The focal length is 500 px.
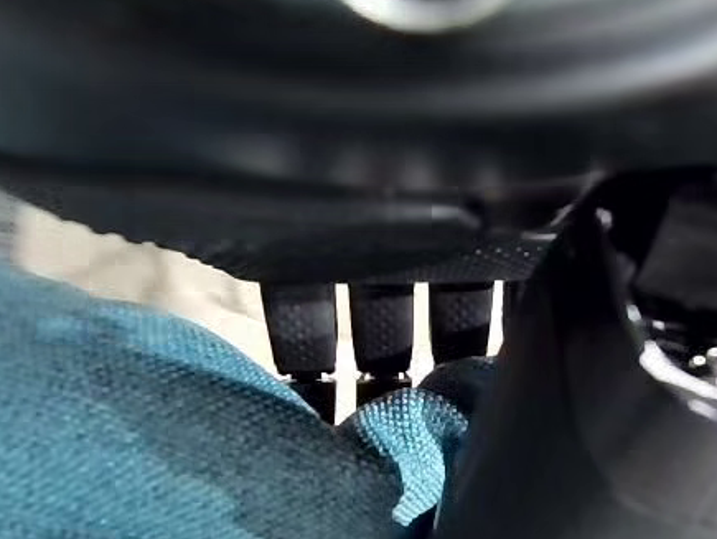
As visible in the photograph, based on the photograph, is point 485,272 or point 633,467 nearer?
point 633,467

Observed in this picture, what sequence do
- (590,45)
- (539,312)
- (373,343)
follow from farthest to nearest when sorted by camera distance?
(373,343) > (539,312) > (590,45)

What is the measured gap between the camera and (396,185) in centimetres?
6.6

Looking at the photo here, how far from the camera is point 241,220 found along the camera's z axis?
7.7cm

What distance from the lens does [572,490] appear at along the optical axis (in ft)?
0.202

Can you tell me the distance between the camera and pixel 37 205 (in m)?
0.079

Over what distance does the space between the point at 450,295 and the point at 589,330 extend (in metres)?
0.047

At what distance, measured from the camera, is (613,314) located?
0.189 feet

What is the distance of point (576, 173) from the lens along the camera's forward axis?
0.196 feet

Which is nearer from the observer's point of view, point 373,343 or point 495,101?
point 495,101

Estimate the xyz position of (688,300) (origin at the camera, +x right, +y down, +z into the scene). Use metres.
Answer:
(0.044, 0.004, 0.061)

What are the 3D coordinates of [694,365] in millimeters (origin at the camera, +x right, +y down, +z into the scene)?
(42, 12, 56)

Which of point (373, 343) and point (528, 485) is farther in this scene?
point (373, 343)

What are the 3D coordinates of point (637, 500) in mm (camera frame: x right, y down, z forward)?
(35, 29, 56)

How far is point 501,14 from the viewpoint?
1.92 inches

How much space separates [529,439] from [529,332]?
1.6cm

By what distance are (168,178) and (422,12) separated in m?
0.038

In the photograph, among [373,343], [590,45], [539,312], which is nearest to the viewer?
[590,45]

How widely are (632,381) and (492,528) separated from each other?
0.035 meters

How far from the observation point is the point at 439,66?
52 mm

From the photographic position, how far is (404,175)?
64 millimetres

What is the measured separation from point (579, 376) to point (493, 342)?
0.072m

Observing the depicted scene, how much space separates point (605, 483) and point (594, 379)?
0.54 inches
